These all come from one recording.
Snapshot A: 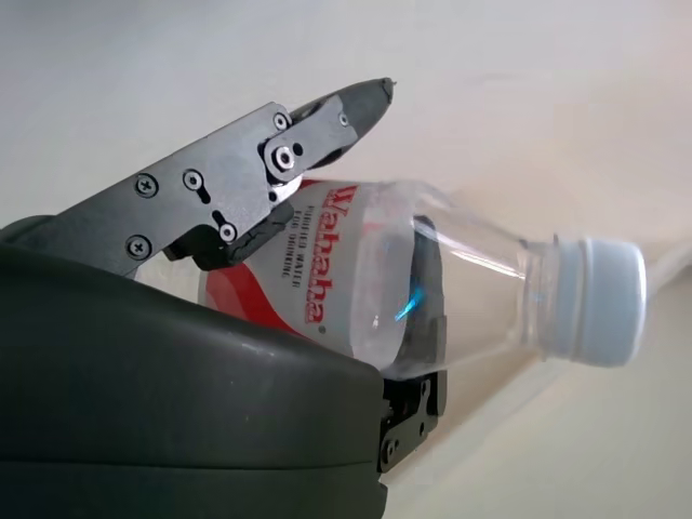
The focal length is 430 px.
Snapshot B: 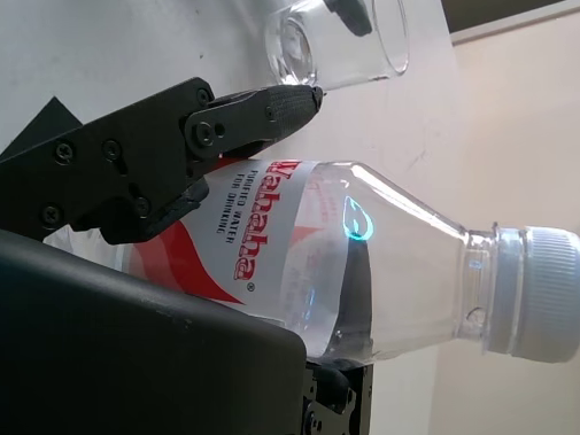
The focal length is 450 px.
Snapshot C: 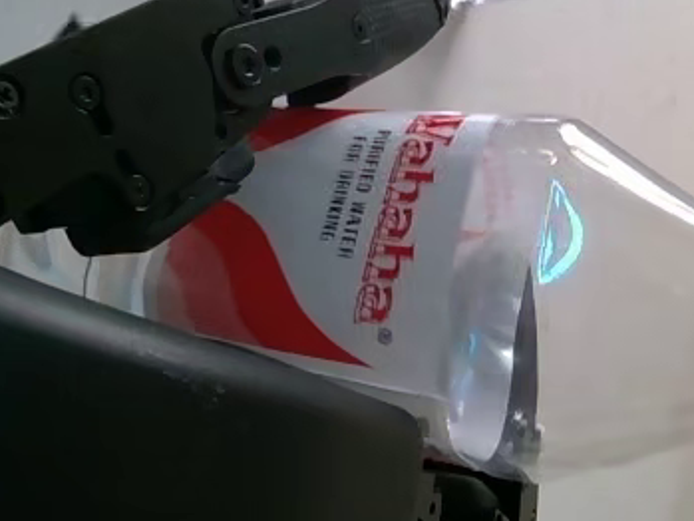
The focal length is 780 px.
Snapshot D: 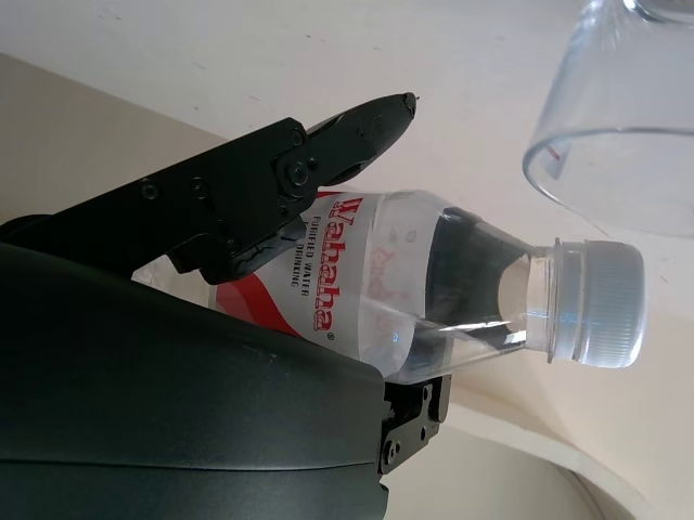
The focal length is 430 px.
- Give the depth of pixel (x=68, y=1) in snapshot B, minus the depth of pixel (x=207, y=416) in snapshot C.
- 4.9 inches
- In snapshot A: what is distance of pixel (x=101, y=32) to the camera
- 8.2 inches
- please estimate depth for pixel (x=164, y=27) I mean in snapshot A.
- 8.8 inches
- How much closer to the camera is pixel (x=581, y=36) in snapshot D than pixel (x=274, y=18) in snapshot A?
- 2.9 inches
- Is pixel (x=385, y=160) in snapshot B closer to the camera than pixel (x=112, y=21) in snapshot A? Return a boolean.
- false
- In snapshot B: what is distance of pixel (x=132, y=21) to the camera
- 8.7 inches
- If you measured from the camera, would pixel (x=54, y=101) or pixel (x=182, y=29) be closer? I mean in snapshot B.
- pixel (x=54, y=101)
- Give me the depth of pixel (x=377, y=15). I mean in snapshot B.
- 11.4 inches
